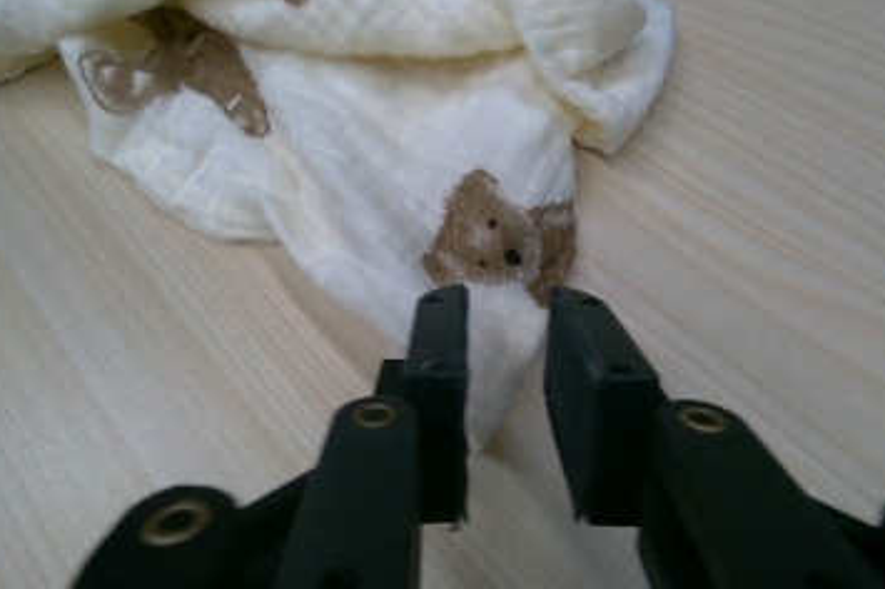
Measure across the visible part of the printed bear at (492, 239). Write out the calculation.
True size ~ 3.4 cm
Opposite edges: (444, 221), (568, 267)
Apparent size = sqrt((568 - 444)**2 + (267 - 221)**2) = 132 px
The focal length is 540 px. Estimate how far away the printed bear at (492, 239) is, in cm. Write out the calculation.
Depth = focal length * true size / apparent size = 540 * 3.4 / 132 = 13.9 cm
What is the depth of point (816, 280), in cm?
15.2
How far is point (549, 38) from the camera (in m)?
0.151
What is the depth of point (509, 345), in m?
0.121
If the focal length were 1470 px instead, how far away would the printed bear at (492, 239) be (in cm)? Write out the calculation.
Depth = focal length * true size / apparent size = 1470 * 3.4 / 132 = 37.9 cm
